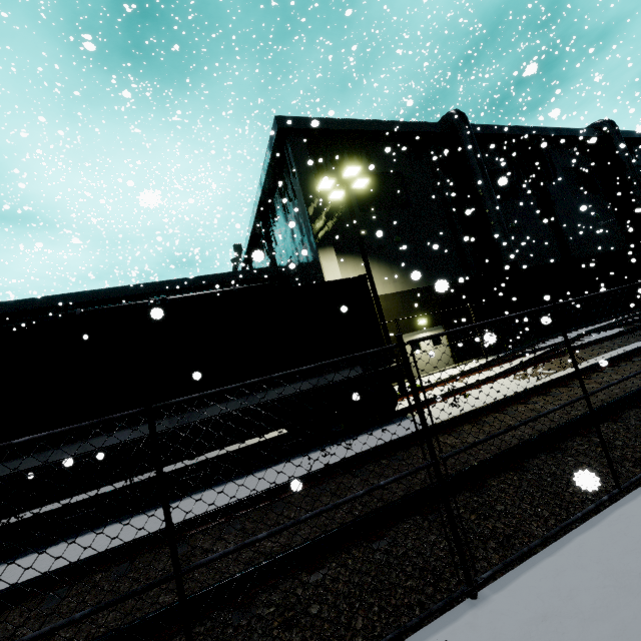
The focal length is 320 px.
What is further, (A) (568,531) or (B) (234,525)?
(B) (234,525)

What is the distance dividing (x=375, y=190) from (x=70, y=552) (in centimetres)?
2049

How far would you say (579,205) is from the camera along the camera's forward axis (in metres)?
26.5

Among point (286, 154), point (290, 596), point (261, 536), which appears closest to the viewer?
point (261, 536)

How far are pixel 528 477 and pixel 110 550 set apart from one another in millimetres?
5666

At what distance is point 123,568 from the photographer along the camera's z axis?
13.9 feet

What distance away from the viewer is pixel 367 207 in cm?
1964

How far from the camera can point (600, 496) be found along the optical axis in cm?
341

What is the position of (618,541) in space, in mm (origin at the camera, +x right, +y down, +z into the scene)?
(2584, 1915, 2779)

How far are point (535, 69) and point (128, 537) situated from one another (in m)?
9.72

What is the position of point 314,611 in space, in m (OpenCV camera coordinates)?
(-0.05, 2.49, 2.74)

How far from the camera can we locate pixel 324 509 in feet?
7.73

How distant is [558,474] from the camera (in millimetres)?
3914

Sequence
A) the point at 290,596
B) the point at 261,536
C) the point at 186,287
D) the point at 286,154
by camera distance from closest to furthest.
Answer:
1. the point at 261,536
2. the point at 290,596
3. the point at 286,154
4. the point at 186,287

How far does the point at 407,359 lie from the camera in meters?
2.84

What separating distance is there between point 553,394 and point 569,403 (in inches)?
188

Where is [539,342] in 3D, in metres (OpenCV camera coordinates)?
(11.66, 1.15, 17.08)

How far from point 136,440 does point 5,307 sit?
21.4 m

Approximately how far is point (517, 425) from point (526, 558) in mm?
1132

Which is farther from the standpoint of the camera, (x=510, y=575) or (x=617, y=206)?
(x=617, y=206)

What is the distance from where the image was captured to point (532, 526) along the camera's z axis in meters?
3.19

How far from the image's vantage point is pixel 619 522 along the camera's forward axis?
302cm
